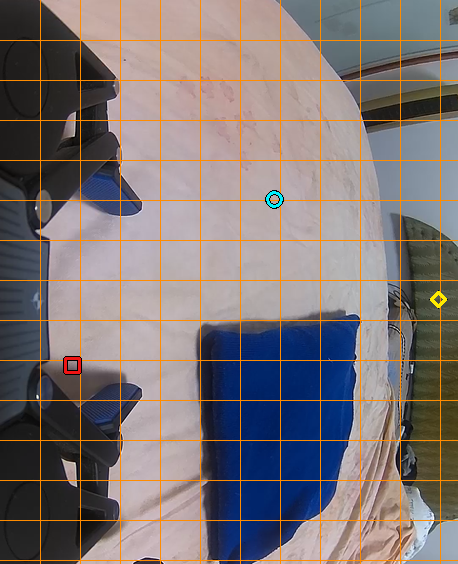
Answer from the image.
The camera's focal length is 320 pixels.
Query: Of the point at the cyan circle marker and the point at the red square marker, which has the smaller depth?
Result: the point at the red square marker
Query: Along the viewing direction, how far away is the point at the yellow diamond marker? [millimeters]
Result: Estimated at 1202 mm.
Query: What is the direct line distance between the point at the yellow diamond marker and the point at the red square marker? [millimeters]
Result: approx 1471 mm
